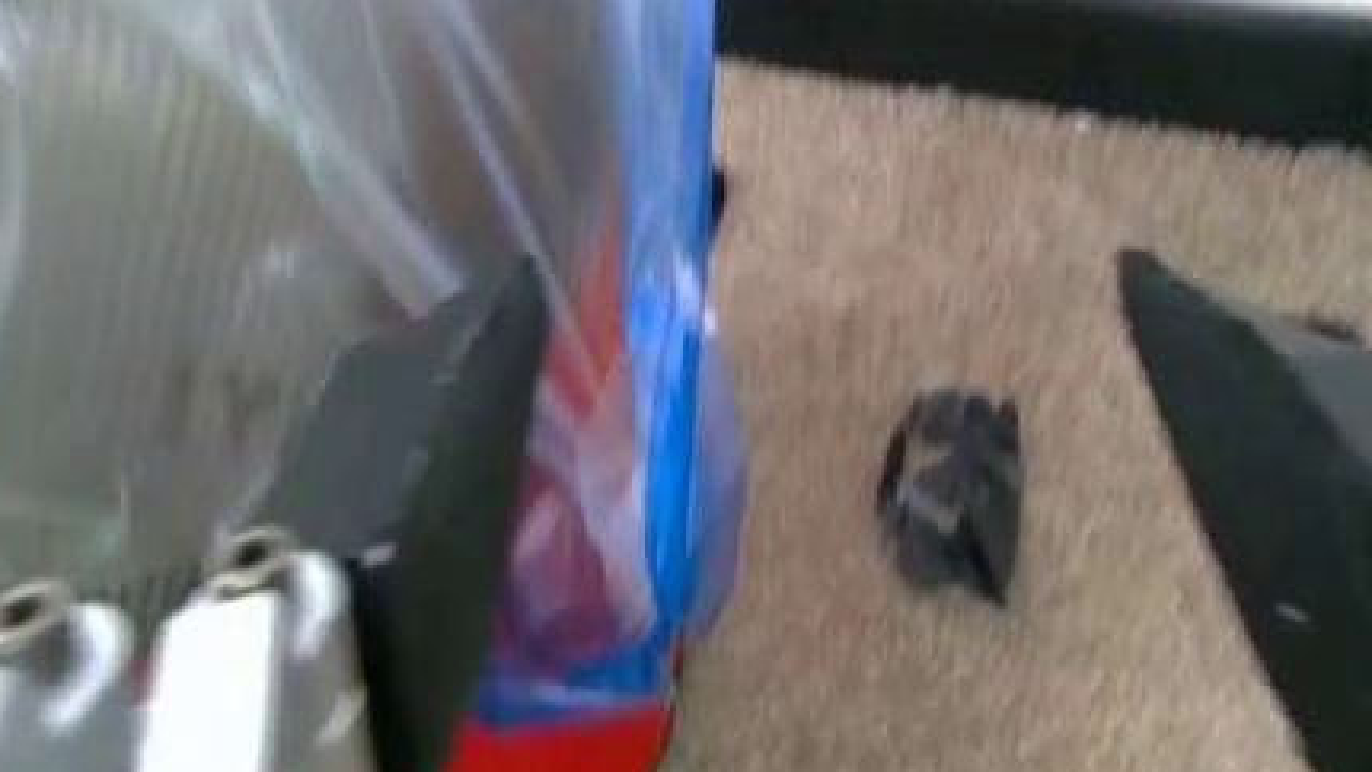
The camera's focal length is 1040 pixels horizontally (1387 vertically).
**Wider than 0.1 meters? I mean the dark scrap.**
Nope

